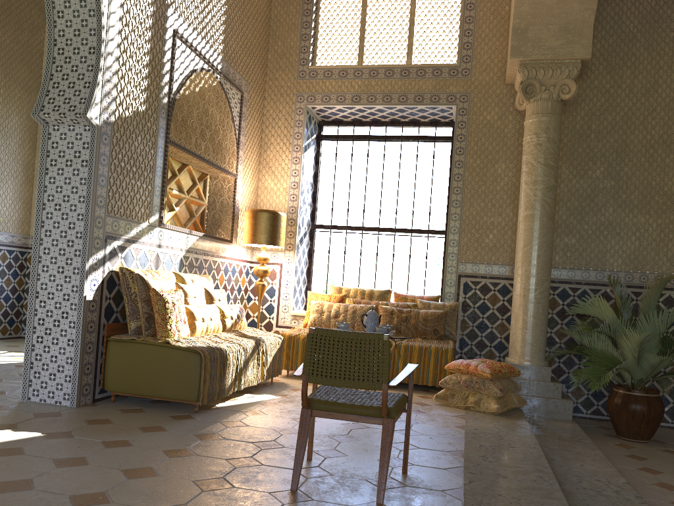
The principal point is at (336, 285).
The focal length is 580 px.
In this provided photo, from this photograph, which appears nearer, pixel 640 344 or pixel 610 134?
pixel 640 344

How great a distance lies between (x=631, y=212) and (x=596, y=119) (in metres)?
1.70

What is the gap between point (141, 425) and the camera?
19.1 ft

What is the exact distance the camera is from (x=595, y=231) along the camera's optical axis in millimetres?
9928

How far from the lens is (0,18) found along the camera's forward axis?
1130 cm

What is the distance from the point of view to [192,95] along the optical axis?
8.48 metres

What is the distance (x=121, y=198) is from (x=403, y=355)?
4.80m

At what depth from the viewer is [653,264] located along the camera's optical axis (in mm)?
9712

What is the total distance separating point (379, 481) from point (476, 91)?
26.9 feet

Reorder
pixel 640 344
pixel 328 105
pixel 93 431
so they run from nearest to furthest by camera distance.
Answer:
pixel 93 431 < pixel 640 344 < pixel 328 105

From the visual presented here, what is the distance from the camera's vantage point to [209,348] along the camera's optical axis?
6.69 meters

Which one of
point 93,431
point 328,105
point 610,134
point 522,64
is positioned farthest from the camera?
point 328,105

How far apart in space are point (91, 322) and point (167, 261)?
1776 millimetres

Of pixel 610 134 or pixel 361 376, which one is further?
pixel 610 134

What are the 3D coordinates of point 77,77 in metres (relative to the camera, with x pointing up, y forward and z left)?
(2.30, 6.43, 2.87)

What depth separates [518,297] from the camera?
9.37 m

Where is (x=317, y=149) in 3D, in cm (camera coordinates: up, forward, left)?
(281, 1204, 40)

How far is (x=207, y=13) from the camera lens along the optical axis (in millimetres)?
8794

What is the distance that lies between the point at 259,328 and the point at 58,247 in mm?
4434

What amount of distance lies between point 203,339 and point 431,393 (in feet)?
12.4

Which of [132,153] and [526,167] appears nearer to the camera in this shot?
[132,153]

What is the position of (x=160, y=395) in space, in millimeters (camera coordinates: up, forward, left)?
(-1240, 6571, 1992)

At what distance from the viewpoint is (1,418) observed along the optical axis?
5.74m
